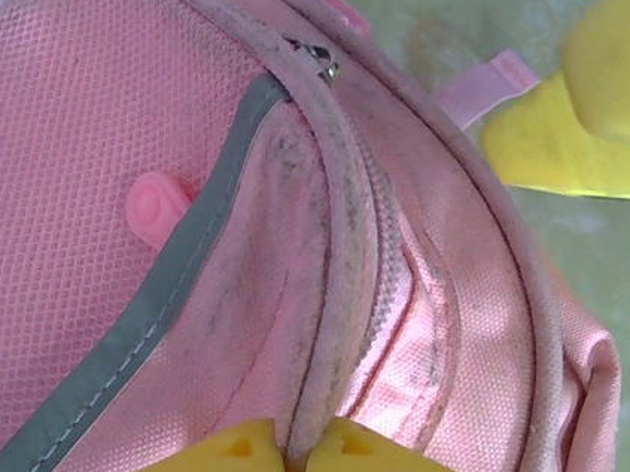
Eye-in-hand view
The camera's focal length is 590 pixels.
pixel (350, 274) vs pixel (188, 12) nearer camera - pixel (350, 274)
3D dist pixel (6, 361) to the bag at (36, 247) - 2.4 centimetres
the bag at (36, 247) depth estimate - 12.0 centimetres
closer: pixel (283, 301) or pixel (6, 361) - pixel (283, 301)
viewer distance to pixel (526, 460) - 11.0 centimetres
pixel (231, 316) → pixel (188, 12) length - 6.2 centimetres
